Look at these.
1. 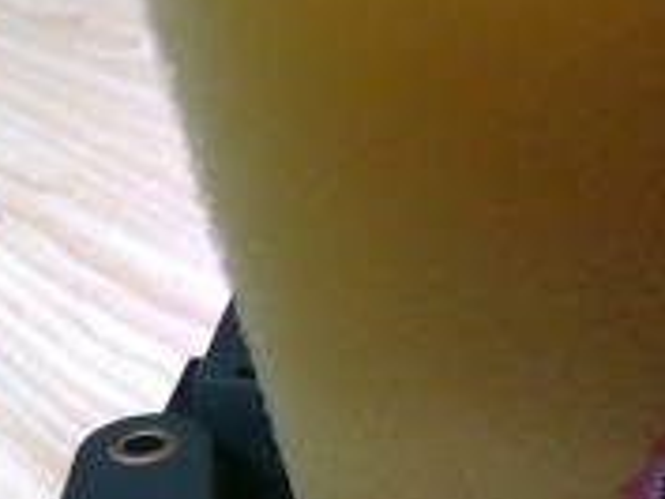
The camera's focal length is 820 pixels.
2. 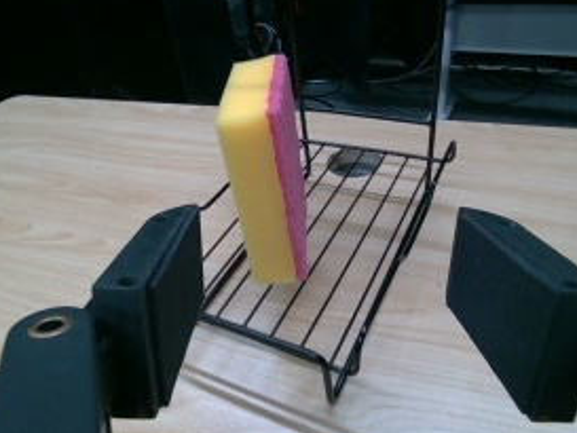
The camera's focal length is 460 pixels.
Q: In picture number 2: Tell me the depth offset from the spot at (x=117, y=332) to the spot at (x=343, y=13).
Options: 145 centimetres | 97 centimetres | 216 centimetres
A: 145 centimetres
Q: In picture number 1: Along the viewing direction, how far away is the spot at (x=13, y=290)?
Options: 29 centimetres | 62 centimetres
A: 29 centimetres
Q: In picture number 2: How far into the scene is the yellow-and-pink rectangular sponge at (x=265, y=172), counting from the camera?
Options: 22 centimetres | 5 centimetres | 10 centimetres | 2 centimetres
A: 22 centimetres
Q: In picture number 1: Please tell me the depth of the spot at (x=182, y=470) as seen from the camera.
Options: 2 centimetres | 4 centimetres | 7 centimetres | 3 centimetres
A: 7 centimetres
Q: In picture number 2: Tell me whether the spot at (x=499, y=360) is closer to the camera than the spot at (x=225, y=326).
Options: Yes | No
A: Yes
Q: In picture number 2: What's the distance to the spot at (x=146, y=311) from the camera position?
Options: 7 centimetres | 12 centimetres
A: 7 centimetres
